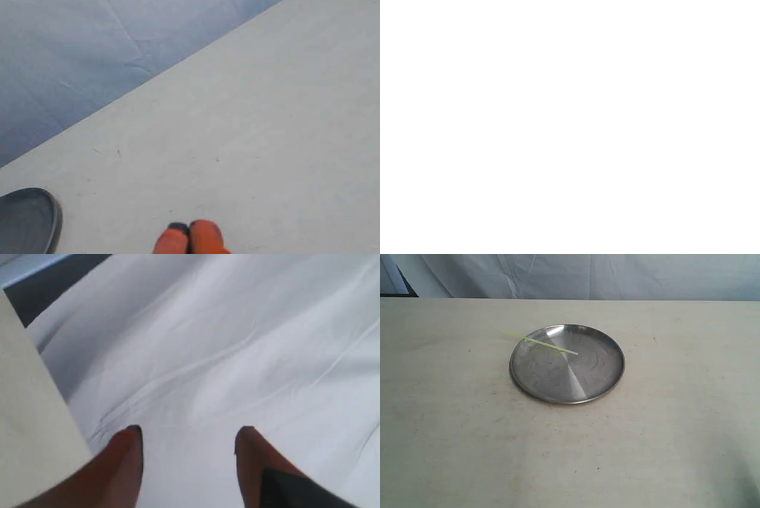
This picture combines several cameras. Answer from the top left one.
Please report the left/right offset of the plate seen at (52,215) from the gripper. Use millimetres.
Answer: 181 millimetres to the left.
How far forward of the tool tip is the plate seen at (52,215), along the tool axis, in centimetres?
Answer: 32.4 centimetres.
